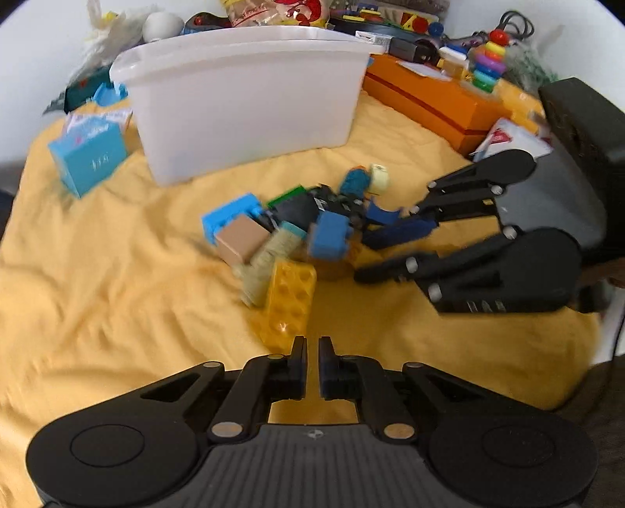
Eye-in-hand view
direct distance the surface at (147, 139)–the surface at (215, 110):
70 millimeters
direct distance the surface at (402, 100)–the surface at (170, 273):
462 millimeters
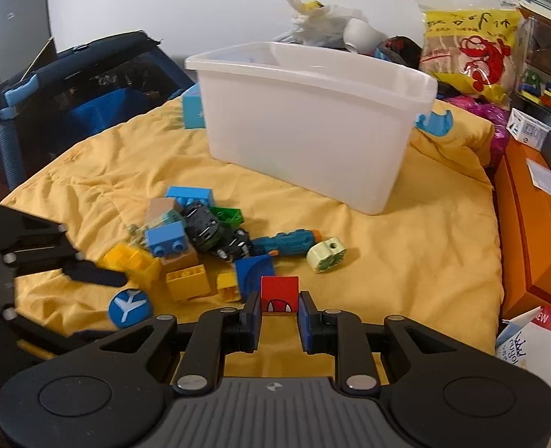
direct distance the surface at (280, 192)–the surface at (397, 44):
517 millimeters
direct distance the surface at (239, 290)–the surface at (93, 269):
117 millimeters
